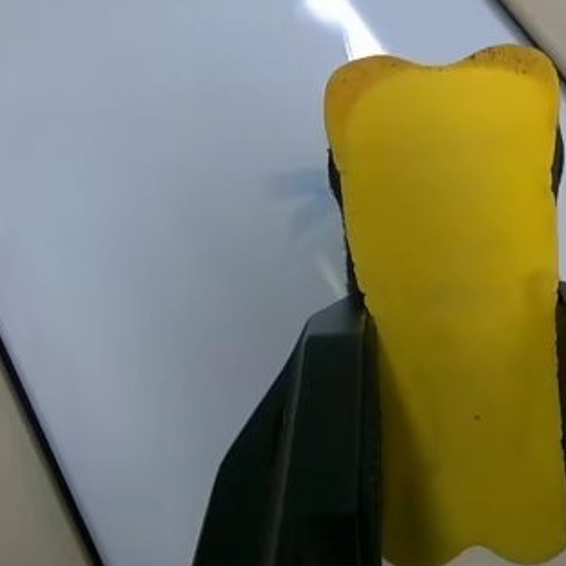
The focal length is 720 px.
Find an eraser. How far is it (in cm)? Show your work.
Location: (456, 341)
Opposite edges: (439, 65), (464, 551)
Span in the image = √((464 - 439)² + (551 - 65)²) = 487 px
Real span ≈ 6.1 cm
Distance = focal length × real span / span in the image = 720 × 6.1 / 487 = 9.0 cm
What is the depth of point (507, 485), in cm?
8.7
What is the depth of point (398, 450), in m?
0.089
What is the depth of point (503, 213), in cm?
9.0
